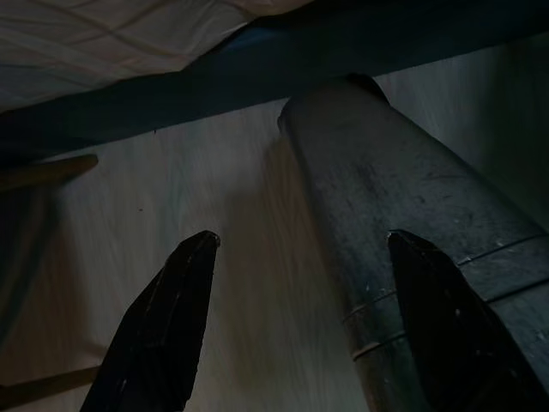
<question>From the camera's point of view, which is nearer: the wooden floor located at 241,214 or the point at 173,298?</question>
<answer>Going with the point at 173,298.</answer>
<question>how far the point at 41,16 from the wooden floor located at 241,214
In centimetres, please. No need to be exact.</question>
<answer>The distance is about 33 cm.</answer>
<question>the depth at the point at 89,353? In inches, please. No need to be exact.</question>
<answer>Approximately 22 in.</answer>
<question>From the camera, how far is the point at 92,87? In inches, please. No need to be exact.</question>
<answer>That's 15 in.</answer>
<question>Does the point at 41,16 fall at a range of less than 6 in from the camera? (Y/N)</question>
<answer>N</answer>
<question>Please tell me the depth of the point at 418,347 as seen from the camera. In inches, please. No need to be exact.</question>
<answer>The camera is 4 in from the point at 418,347.</answer>
